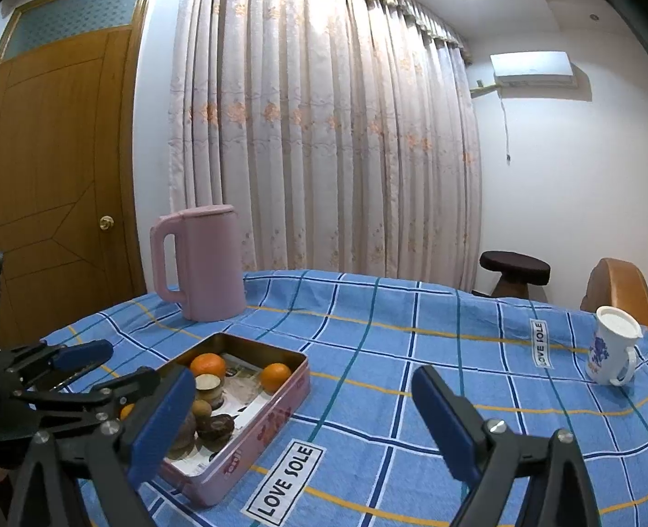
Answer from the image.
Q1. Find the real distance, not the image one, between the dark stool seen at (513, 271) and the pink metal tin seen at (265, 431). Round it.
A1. About 208 centimetres.

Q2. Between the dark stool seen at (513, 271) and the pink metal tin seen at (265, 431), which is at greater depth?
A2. The dark stool.

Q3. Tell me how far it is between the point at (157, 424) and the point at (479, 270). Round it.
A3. About 278 centimetres.

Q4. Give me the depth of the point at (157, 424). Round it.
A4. About 7 centimetres.

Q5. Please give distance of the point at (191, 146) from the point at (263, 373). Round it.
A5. About 97 centimetres.

